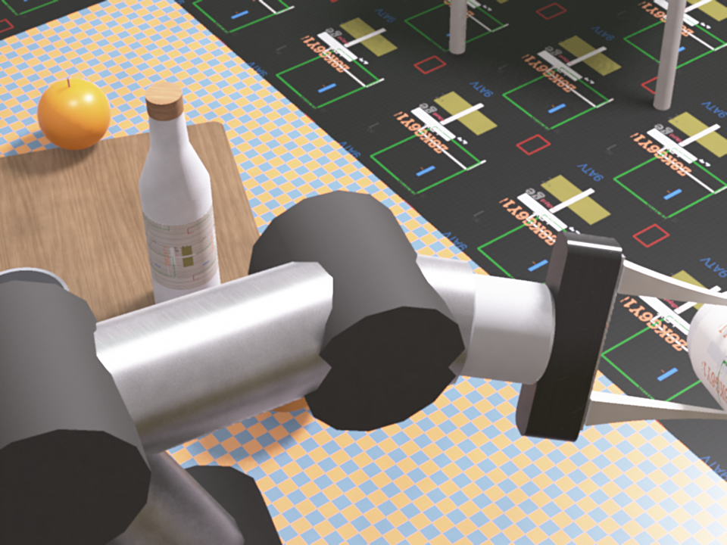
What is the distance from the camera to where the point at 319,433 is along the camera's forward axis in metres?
1.305

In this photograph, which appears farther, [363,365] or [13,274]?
[13,274]

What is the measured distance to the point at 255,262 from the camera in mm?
1032

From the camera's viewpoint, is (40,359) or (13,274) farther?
(13,274)

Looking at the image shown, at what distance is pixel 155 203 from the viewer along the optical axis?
1310mm

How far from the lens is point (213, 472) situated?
3.366 ft

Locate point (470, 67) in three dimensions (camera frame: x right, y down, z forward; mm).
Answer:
(188, -359, 2755)

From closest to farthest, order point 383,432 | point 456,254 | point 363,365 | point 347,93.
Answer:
point 363,365 < point 383,432 < point 456,254 < point 347,93

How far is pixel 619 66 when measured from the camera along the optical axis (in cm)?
275.1

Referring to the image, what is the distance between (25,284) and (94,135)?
0.703m

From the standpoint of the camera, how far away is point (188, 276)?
1365 mm

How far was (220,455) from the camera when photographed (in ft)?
4.228

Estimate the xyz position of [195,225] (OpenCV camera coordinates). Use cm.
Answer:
(-14.2, -3.9, 133.1)

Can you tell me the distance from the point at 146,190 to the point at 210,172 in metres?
0.246

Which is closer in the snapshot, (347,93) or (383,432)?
(383,432)

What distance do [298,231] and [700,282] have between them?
1.450 m

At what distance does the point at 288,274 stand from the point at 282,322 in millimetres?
44

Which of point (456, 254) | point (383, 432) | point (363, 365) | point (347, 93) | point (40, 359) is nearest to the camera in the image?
point (40, 359)

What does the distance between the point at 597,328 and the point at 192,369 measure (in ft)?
0.941

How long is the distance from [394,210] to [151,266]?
259 mm

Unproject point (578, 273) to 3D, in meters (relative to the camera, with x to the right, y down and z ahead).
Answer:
(0.138, 0.001, 1.013)

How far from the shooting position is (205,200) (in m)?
1.326

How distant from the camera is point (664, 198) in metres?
2.492
